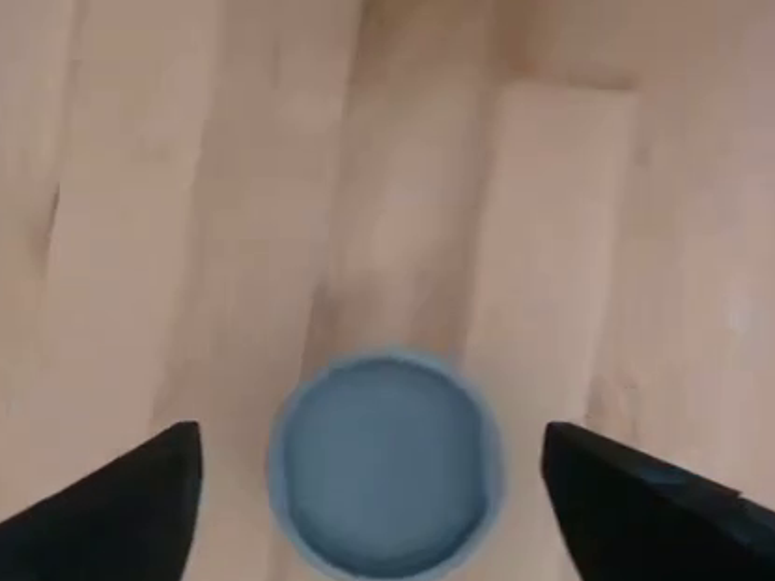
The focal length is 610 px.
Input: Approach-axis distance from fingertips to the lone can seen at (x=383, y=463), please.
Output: Along the tool axis, the lone can seen at (x=383, y=463) sits beyond the tool tip by 4.1 centimetres.
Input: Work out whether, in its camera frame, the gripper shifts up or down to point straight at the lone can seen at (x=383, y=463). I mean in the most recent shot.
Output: Seen from the hand camera, aiming at the lone can seen at (x=383, y=463) calls for a shift down.
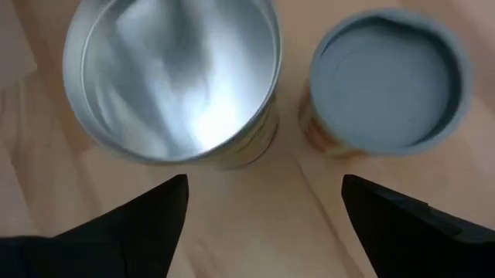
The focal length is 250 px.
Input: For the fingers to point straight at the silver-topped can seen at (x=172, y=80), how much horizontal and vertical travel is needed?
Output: You point straight at the silver-topped can seen at (x=172, y=80) after moving 3.2 centimetres to the left and 4.6 centimetres up.
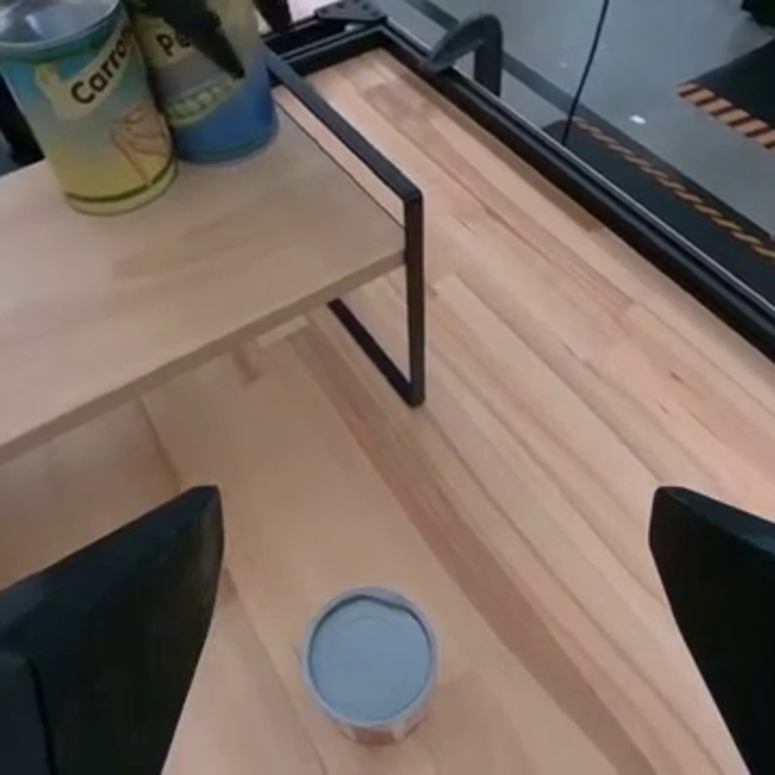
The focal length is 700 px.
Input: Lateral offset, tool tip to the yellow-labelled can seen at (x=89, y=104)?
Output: Laterally, the yellow-labelled can seen at (x=89, y=104) lies away from the gripper tips by 15.6 centimetres to the left.
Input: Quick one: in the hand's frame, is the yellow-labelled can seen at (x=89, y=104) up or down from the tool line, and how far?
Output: In the tool frame, the up-or-down offset from the tool line to the yellow-labelled can seen at (x=89, y=104) is 6.8 centimetres up.
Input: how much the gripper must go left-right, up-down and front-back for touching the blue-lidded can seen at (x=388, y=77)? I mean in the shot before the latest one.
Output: Along the gripper's own axes, the blue-lidded can seen at (x=388, y=77) is offset from the fingertips by 5.3 centimetres to the right, 4.3 centimetres up and 1.8 centimetres forward.
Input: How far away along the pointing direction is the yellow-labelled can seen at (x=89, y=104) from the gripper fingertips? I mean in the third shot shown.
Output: For the fingertips to be even with the yellow-labelled can seen at (x=89, y=104), the arm must advance 27.7 centimetres.
